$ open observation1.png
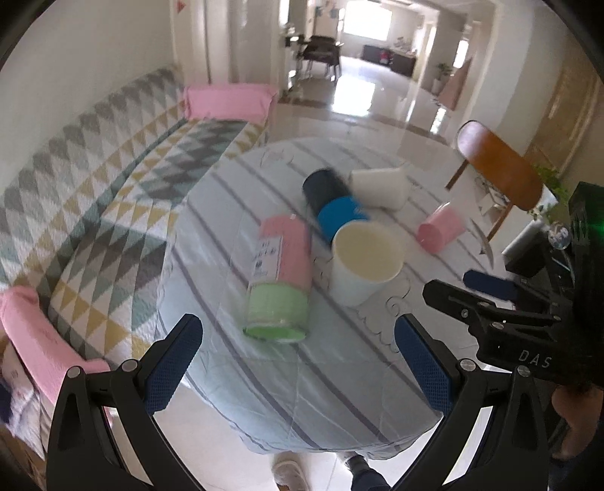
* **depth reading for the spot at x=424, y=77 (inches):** 145.0
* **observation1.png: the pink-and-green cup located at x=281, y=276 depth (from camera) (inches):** 8.6
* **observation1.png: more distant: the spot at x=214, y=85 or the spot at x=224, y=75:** spot at x=224, y=75
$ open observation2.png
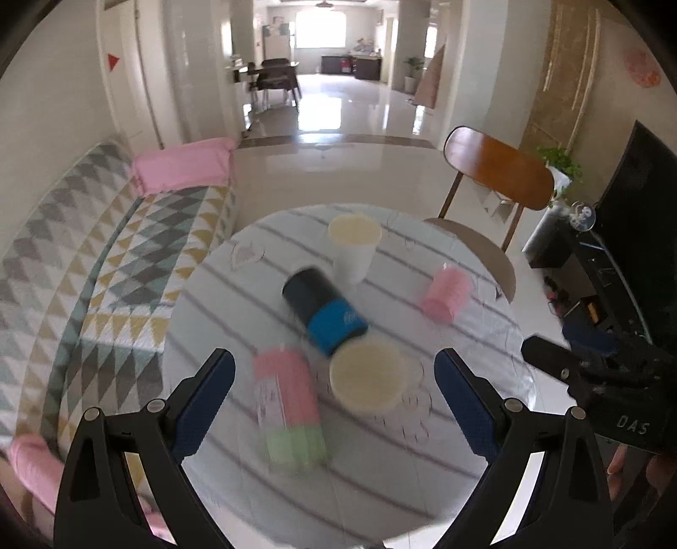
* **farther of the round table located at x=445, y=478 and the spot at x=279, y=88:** spot at x=279, y=88
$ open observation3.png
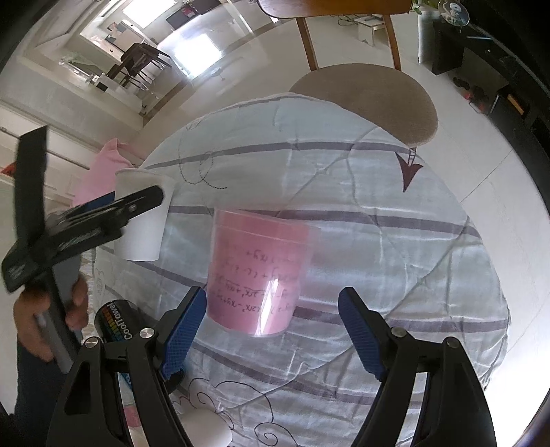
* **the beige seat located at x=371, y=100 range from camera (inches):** 17.6
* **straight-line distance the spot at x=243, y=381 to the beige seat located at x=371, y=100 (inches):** 25.7
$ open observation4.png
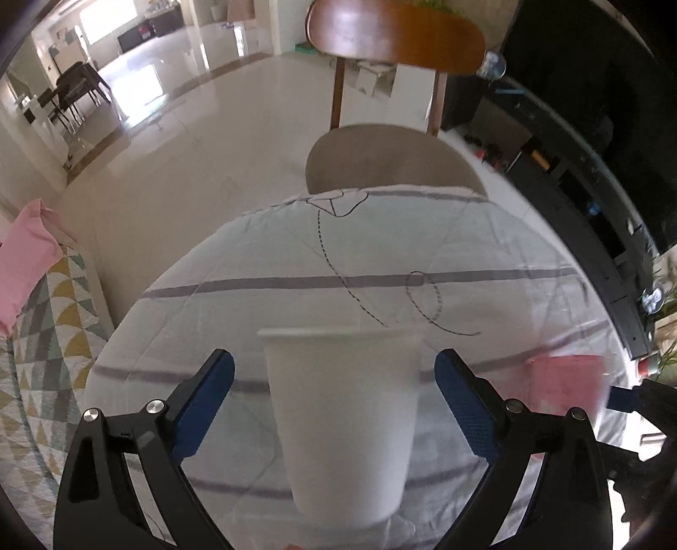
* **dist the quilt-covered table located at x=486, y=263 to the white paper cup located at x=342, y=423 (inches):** 5.6
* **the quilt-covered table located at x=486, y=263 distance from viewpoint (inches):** 6.5
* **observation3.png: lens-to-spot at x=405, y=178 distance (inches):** 5.0
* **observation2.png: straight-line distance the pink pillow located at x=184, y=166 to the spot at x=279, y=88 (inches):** 136.3
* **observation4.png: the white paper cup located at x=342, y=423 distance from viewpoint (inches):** 4.2
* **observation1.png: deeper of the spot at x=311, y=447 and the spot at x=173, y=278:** spot at x=173, y=278
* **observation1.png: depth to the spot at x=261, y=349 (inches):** 9.2
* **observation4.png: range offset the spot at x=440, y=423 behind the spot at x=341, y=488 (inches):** 1.1
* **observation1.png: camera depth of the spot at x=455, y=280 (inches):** 11.7
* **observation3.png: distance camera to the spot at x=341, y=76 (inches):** 19.8
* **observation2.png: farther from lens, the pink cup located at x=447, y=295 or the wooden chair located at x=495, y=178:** wooden chair
